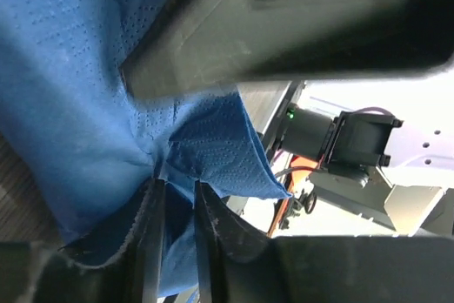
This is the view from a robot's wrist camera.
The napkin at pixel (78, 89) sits 8.0 centimetres from the gripper's fingertips.
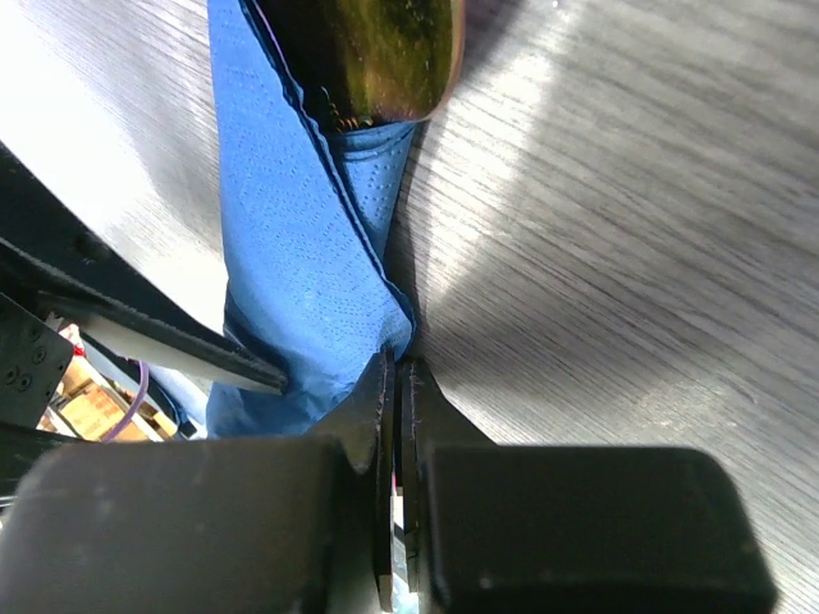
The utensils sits 9.2 centimetres from the gripper's fingertips.
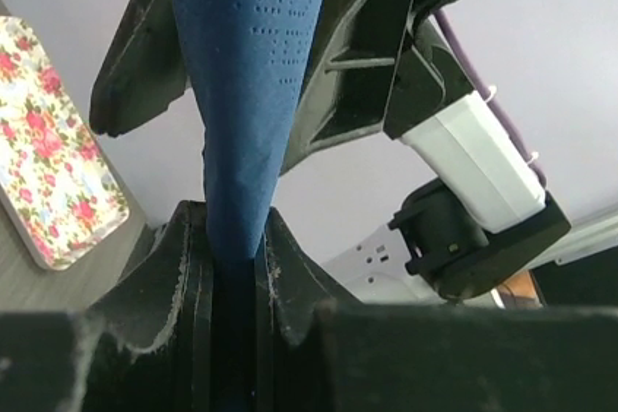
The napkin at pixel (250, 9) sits 7.1 centimetres from the gripper's fingertips.
